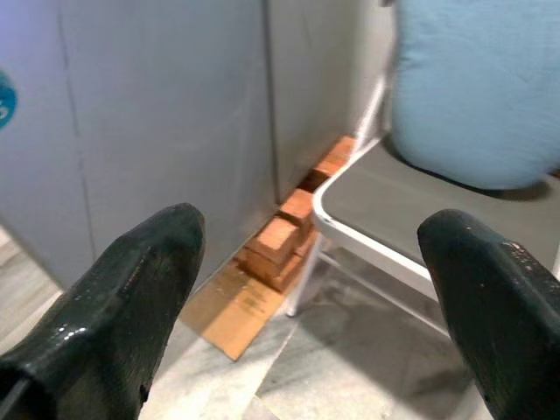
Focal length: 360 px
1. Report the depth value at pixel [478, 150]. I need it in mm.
I'd estimate 550 mm.
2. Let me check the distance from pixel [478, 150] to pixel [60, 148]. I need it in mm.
I get 572 mm.
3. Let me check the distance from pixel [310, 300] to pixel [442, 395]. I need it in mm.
Just about 352 mm.
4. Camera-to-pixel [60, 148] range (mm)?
373 mm from the camera.
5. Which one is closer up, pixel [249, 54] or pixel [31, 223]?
It looks like pixel [31, 223] is nearer.
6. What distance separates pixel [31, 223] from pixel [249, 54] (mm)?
That's roughly 383 mm.
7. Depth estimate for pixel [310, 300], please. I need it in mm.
906 mm.
